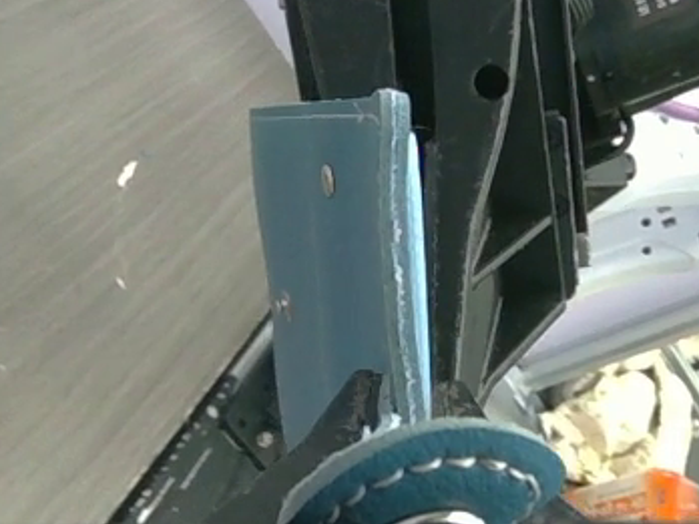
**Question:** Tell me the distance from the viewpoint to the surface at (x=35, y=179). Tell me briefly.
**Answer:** Roughly 58.1 centimeters.

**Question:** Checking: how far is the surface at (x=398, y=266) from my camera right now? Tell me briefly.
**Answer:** Roughly 14.2 centimeters from the viewpoint.

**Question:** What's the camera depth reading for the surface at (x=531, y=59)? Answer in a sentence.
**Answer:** I'd say 19.7 centimeters.

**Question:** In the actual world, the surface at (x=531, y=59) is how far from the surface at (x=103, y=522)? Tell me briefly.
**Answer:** ~42.4 centimeters

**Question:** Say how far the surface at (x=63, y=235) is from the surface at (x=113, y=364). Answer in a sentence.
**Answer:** It comes to 9.1 centimeters.

